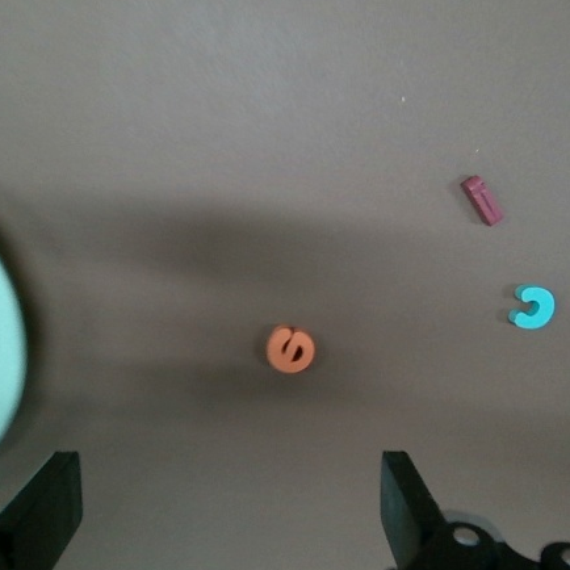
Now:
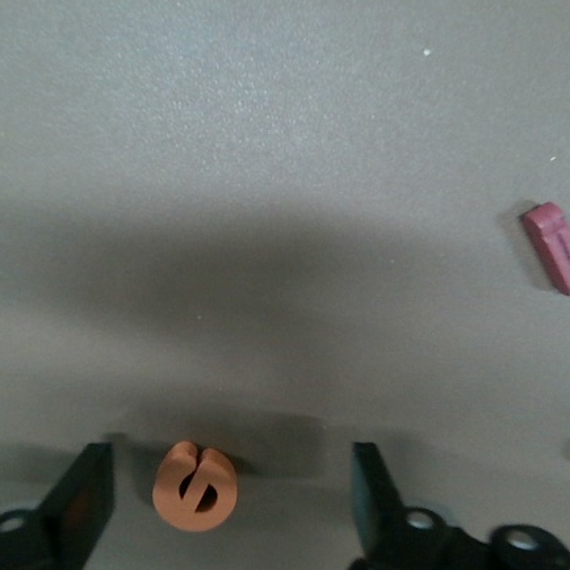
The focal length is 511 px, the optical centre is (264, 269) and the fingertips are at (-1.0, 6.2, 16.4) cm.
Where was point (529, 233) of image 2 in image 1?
[466, 192]
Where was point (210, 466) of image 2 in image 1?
[300, 335]
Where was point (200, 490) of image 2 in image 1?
[294, 349]
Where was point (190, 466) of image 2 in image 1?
[288, 335]
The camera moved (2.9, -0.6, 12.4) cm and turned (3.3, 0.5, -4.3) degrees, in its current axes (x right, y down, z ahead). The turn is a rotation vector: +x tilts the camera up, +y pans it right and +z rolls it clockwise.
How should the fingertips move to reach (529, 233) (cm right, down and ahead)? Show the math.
Same point in image 1: (466, 192)
Lens distortion: small
Corrected for the turn = (466, 192) rotated by (-3.3, -0.5, 4.3) degrees = (464, 237)
Shift in x = 464 - 529 = -65 px
Pixels from centre = 464 - 264 = 200 px
Depth = (focal length * move right - pixels from centre * move ahead) / shift = (511 * 2.9 - 200 * 12.4) / (-65) = (1481.9 - 2480) / (-65) = -998.1 / (-65) = 15.4 cm
Right of the camera = (x - centre x) * depth / focal length = (529 - 264) * 15.4 / 511 = 8.0 cm
Down from the camera = (y - centre y) * depth / focal length = (233 - 269) * 15.4 / 511 = -1.1 cm
From the fingertips = (right, down, depth) - fingertips = (8.0, -1.1, 15.4) - (-1.0, 6.2, 16.4) = (9.0, -7.3, -1.0) cm
Between the fingers? no
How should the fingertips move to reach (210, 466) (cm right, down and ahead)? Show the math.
Same point in image 1: (300, 335)
Lens distortion: small
Corrected for the turn = (300, 335) rotated by (-3.3, -0.5, 4.3) degrees = (290, 367)
Shift in y = 367 - 466 = -99 px
Pixels from centre = 367 - 269 = 98 px
Depth = (focal length * move down - pixels from centre * move ahead) / shift = (511 * (-0.6) - 98 * 12.4) / (-99) = (-306.6 - 1215.2) / (-99) = -1521.8 / (-99) = 15.4 cm
Right of the camera = (x - centre x) * depth / focal length = (210 - 264) * 15.4 / 511 = -1.6 cm
Down from the camera = (y - centre y) * depth / focal length = (466 - 269) * 15.4 / 511 = 5.9 cm
From the fingertips = (right, down, depth) - fingertips = (-1.6, 5.9, 15.4) - (-1.0, 6.2, 16.4) = (-0.6, -0.3, -1.0) cm
Between the fingers? yes
